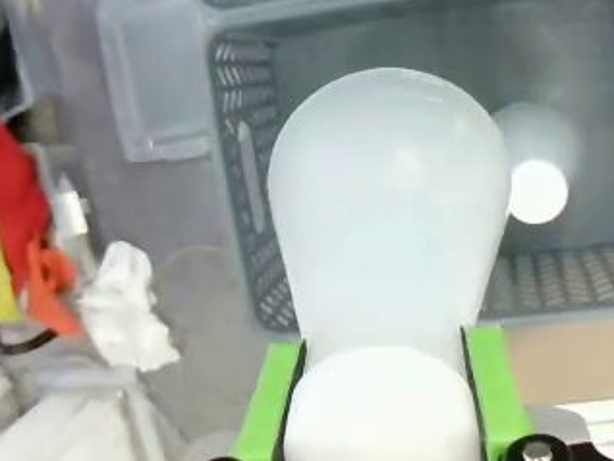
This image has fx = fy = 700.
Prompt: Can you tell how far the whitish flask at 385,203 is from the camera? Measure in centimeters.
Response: Approximately 17.4 cm.

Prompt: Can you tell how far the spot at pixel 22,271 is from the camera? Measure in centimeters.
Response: Approximately 149.2 cm.

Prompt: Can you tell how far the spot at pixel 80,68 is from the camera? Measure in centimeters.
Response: Approximately 159.1 cm.

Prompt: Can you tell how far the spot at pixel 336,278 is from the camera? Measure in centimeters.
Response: Approximately 15.8 cm.

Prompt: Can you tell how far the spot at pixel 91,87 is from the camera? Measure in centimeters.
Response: Approximately 159.4 cm.

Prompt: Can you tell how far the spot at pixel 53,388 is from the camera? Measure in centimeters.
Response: Approximately 186.0 cm.

